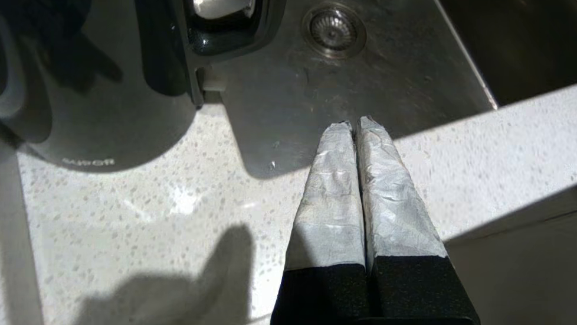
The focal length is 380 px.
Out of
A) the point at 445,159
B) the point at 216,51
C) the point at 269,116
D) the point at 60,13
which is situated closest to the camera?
the point at 60,13

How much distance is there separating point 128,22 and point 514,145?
35.3 cm

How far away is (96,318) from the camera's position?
0.265 metres

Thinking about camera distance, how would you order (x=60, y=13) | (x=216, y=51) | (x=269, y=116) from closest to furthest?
(x=60, y=13)
(x=216, y=51)
(x=269, y=116)

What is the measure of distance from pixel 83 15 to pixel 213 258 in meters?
0.182

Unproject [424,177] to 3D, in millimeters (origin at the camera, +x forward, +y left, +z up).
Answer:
(336, -122, -14)

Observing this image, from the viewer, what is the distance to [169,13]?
20.5 centimetres

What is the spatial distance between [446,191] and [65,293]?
0.995 feet

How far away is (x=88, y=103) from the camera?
0.218 meters

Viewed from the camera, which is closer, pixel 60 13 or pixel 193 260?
pixel 60 13

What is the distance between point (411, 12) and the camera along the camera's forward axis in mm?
691

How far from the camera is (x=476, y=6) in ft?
2.072

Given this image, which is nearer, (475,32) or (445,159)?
(445,159)

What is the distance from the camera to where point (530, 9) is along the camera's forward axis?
1.787 ft

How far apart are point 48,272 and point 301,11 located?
1.771 ft

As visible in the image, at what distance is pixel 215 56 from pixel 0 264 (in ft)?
0.567

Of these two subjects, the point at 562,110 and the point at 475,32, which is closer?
the point at 562,110

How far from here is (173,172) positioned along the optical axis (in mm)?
304

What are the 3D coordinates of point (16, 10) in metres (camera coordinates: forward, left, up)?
(0.155, 0.105, 0.059)

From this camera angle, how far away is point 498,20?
23.55 inches

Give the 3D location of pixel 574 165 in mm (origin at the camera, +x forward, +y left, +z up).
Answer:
(367, -293, -4)

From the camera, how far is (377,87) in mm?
627

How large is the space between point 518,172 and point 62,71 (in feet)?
1.225
